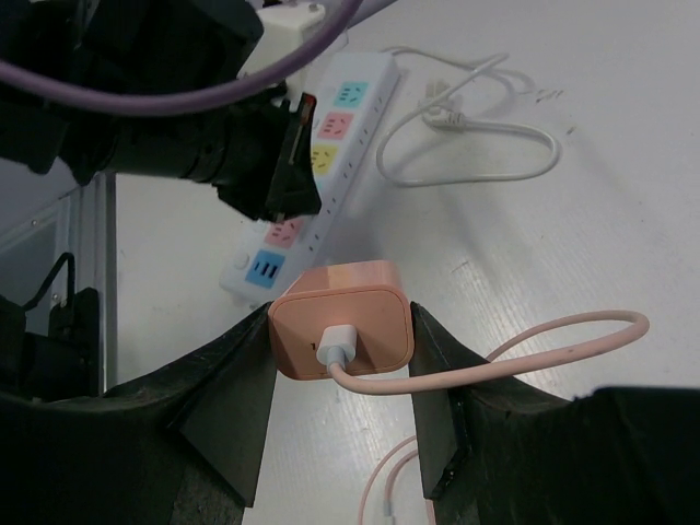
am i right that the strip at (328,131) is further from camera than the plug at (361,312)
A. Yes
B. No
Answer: A. Yes
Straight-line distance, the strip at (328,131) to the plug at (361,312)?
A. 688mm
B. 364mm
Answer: B. 364mm
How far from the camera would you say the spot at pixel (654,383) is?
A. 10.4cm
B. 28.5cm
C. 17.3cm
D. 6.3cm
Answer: B. 28.5cm
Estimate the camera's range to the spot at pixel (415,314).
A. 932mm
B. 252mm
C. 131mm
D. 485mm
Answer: C. 131mm
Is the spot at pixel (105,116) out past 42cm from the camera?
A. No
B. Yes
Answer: A. No
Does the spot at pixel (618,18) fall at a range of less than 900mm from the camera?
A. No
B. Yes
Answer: B. Yes
